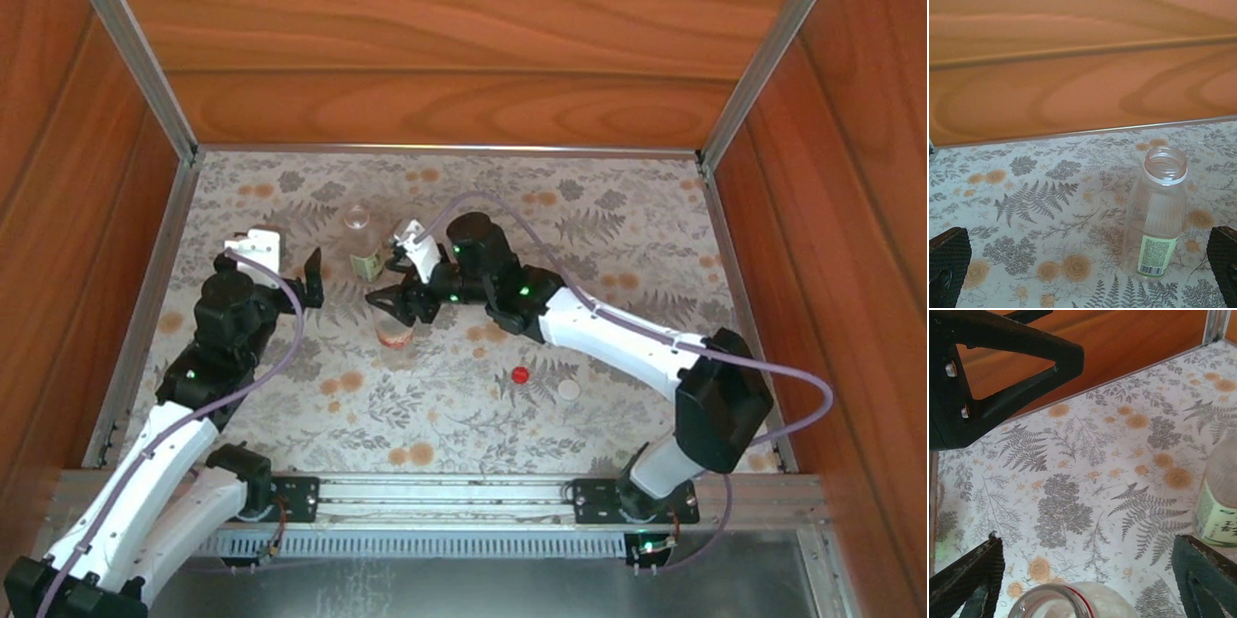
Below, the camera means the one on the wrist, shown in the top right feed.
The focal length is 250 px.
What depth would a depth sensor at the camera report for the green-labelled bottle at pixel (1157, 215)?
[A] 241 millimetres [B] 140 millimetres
[A]
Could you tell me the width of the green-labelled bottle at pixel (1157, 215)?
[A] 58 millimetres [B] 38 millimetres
[A]
